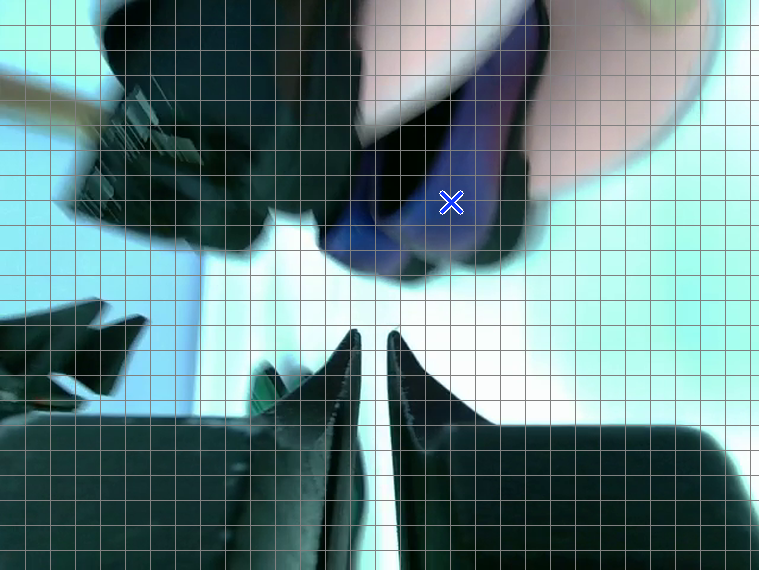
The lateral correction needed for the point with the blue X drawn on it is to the right.
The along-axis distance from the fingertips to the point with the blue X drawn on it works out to 14.8 cm.
